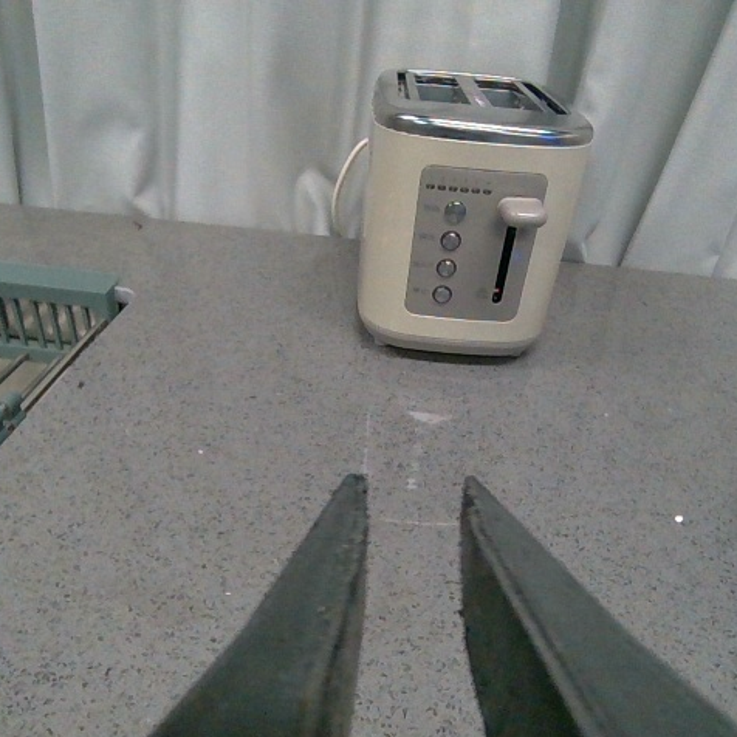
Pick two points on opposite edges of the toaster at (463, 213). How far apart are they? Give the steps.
True size ≈ 14.7 cm
Endpoints: (366, 205), (571, 222)
Size in pixels = √((571 - 366)² + (222 - 205)²) = 206 px
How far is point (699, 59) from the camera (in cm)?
58.2
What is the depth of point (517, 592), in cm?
7.4
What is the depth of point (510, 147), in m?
0.398
